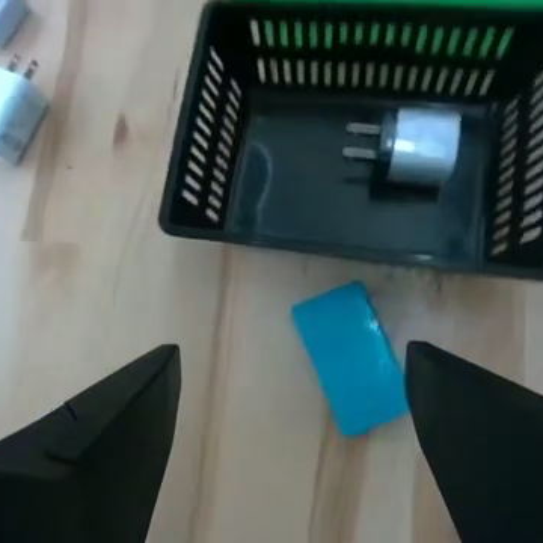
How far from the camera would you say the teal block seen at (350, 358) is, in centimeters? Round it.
22cm

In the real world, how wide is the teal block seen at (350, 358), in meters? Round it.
0.04m

